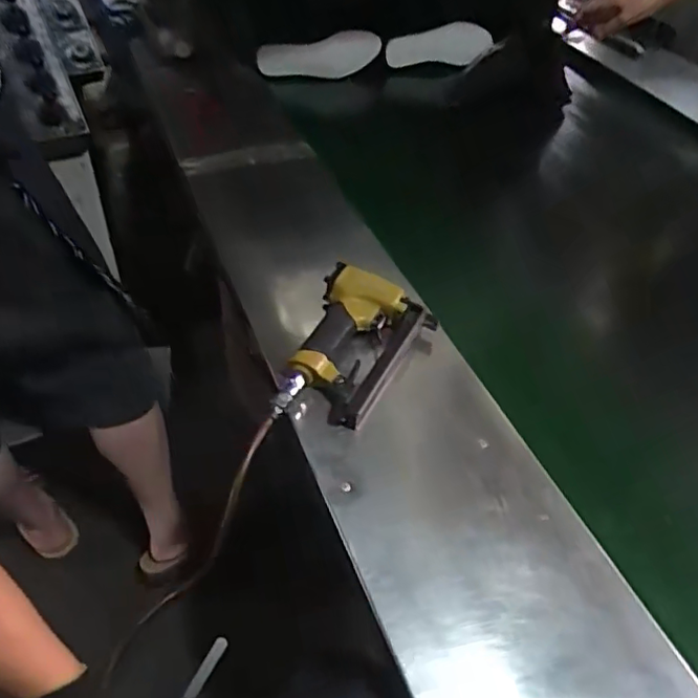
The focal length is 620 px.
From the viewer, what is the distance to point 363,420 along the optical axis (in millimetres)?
645

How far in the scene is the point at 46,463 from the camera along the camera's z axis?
1.185 meters

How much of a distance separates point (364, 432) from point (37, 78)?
0.884 meters

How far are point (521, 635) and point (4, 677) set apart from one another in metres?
0.400

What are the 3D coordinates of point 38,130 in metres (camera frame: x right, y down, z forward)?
(-0.566, -0.398, 1.132)

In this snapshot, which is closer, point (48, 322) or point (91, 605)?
point (48, 322)

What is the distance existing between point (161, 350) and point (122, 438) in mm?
163

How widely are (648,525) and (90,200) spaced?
1.188 m

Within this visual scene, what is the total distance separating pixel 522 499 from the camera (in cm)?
60.9

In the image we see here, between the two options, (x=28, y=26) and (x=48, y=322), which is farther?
(x=28, y=26)

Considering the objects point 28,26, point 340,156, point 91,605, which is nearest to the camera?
point 28,26

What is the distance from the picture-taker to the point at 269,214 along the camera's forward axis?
1.088m

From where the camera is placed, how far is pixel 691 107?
128.5cm

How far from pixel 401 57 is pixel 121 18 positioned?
0.585 m

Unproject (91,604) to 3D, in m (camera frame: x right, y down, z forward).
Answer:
(-0.504, 0.500, 1.216)

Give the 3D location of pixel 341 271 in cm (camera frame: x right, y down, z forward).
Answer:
(-0.9, -9.3, 74.7)

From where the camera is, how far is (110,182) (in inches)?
51.70

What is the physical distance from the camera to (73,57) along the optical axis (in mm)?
1144

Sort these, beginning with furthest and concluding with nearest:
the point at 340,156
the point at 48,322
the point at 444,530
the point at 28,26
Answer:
the point at 340,156 > the point at 28,26 > the point at 48,322 > the point at 444,530

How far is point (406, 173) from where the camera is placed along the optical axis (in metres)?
1.528

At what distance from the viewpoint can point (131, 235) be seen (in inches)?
53.27

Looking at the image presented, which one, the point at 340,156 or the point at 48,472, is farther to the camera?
the point at 340,156

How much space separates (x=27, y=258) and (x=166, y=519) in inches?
23.24
